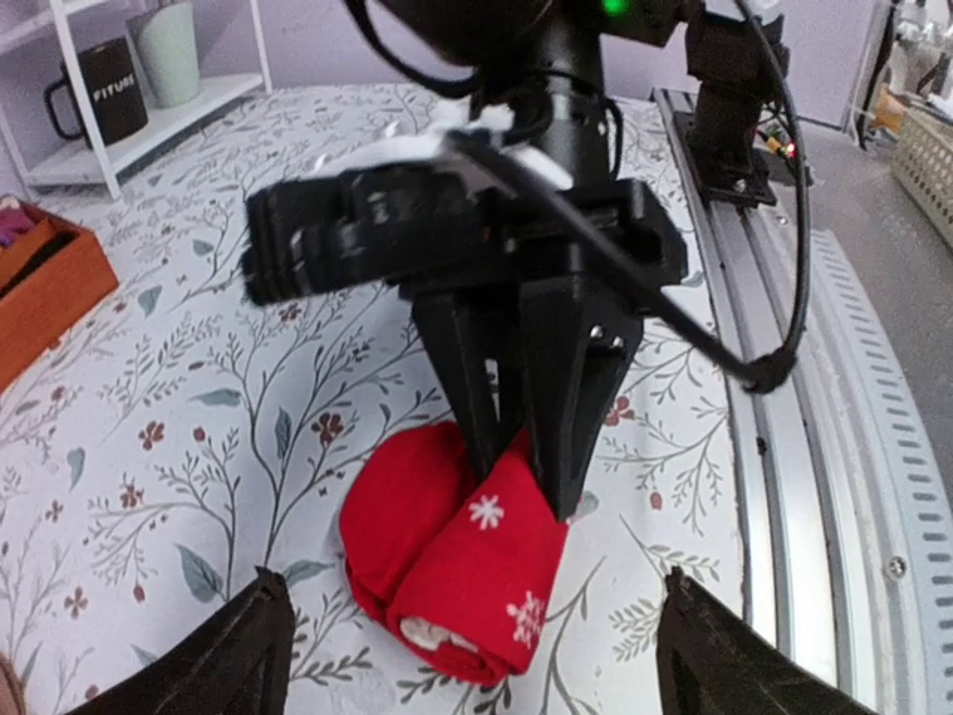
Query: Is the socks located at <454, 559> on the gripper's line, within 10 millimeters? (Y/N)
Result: N
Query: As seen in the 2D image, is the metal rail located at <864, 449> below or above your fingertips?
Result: above
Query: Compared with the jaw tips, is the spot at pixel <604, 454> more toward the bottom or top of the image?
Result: top
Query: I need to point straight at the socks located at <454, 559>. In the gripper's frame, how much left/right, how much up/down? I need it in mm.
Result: left by 5, down by 26
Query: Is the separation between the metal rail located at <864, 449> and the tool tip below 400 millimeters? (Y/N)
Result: Y
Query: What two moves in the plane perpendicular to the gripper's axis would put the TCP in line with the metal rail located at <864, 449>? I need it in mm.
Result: right by 195, down by 43
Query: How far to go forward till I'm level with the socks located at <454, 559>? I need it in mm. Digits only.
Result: 35
